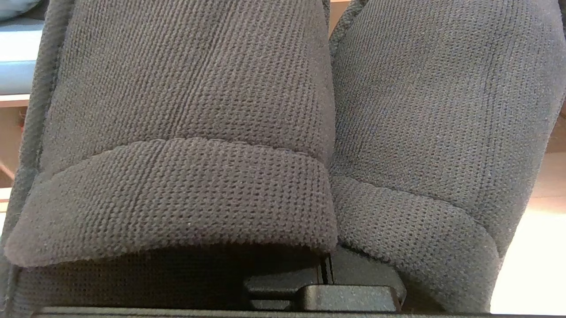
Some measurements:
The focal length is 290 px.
How much distance separates the camera from the surface at [17, 85]? Answer in a sentence. Relative to the camera, the surface at [17, 85] sits at a depth of 25.5 in.
Tell me how far into the scene the surface at [537, 284] sits, measured from the camera. Answer in a sentence. The surface at [537, 284] appears at a camera distance of 29.3 in.
what is distance between the surface at [17, 85] and the surface at [517, 271]
Answer in a sentence. A straight line from the surface at [17, 85] to the surface at [517, 271] would be 52.5 in long.
From this vantage point, how far off is the surface at [517, 271]? Answer in a sentence. The distance from the camera to the surface at [517, 271] comes out to 30.2 in.
depth from camera for the surface at [528, 265]
Answer in a sentence. Relative to the camera, the surface at [528, 265] sits at a depth of 30.6 in.
